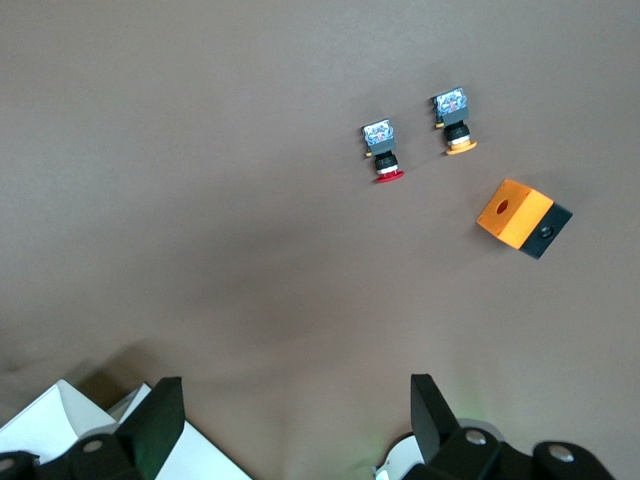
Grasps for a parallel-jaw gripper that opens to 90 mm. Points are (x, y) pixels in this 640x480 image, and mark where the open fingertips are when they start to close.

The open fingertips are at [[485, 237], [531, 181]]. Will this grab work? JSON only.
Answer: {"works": true}

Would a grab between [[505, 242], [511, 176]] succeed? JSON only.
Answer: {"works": false, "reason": "slips"}

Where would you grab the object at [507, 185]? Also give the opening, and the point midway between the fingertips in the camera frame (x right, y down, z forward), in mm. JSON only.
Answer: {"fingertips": [[508, 249], [539, 187]], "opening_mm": 88, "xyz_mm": [264, -29, 504]}

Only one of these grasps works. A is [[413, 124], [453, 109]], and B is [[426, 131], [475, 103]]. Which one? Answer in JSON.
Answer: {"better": "B", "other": "finger_hits_object"}

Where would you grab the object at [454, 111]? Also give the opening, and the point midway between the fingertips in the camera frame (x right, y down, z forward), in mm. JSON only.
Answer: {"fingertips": [[429, 127], [471, 114]], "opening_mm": 56, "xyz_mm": [166, -156, 501]}

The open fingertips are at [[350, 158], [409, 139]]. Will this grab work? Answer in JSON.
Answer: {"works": true}

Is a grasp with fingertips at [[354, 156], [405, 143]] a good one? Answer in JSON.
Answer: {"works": true}

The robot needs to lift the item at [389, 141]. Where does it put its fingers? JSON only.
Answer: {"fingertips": [[359, 157], [401, 144]]}

